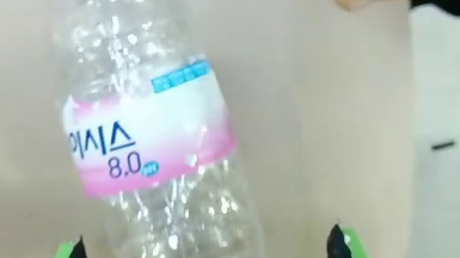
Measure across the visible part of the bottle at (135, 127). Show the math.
Actual span ≈ 5.2 cm
Opposite edges: (72, 150), (222, 98)
Apparent span = √((222 - 72)² + (150 - 98)²) = 159 px
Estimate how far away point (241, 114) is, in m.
0.187
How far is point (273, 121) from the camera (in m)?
0.188
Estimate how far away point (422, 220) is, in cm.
113.5
